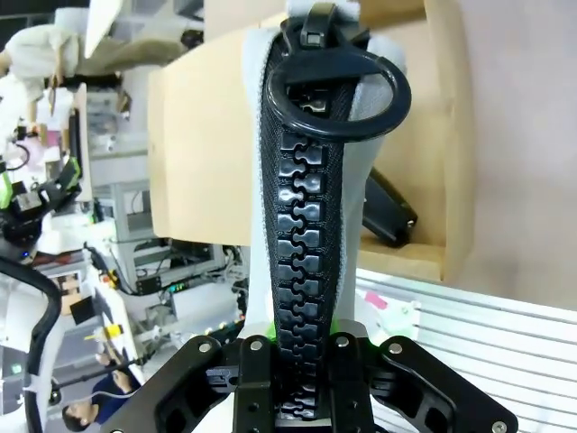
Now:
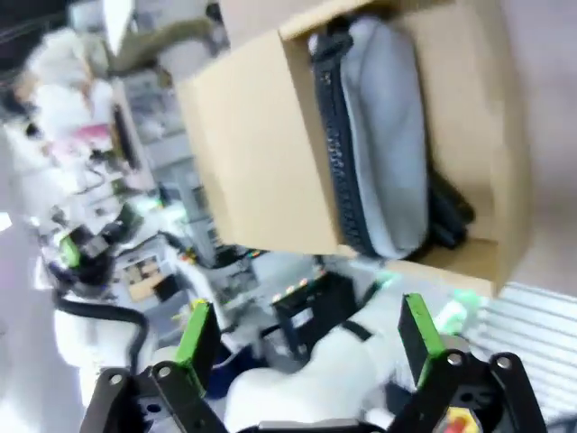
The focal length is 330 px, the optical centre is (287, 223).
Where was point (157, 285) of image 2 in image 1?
[75, 305]
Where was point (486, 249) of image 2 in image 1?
[429, 248]
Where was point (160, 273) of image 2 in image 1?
[79, 293]
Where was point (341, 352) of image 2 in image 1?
hidden
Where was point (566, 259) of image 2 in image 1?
[509, 259]
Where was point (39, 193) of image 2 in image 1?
out of view
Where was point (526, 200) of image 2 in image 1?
[470, 197]
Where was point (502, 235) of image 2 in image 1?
[449, 209]
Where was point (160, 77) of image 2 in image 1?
[119, 98]
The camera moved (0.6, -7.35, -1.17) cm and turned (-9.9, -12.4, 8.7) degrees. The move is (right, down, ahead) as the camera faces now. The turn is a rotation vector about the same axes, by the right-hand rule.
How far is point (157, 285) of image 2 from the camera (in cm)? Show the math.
Match in image 1: (75, 305)
Lens distortion: too large to triangulate
Estimated depth: about 267.3 cm
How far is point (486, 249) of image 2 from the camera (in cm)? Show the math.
Match in image 1: (429, 248)
Lens distortion: too large to triangulate
Estimated depth: about 27.6 cm
